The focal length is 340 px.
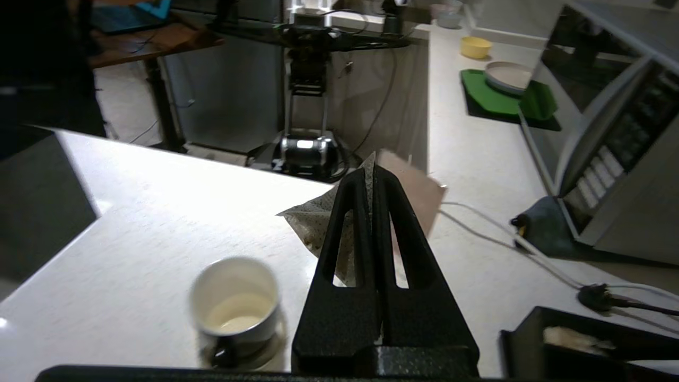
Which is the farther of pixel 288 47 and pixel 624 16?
pixel 288 47

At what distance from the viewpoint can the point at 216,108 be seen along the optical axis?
1.553 metres

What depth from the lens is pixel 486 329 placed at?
42.7cm

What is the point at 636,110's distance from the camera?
431mm

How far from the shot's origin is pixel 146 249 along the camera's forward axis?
48.6 cm

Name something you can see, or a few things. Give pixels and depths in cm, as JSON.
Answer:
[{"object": "tea bag", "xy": [318, 222], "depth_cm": 12.8}]

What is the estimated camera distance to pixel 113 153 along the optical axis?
631 mm

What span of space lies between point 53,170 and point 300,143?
92.3 cm

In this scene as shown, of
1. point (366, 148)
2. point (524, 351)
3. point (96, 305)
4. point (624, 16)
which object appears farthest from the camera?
point (366, 148)

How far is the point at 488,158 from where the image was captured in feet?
2.355

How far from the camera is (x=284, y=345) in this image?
393 mm

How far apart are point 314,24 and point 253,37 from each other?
246 mm

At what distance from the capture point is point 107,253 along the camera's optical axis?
1.562 feet

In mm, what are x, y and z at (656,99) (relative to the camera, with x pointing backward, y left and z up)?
(-401, -383, 117)

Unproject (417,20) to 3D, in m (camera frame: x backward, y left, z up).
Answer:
(-1.403, -0.331, 0.731)

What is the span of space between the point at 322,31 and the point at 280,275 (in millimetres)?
911

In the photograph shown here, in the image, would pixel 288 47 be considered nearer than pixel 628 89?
No

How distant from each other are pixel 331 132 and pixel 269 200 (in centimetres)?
106.7
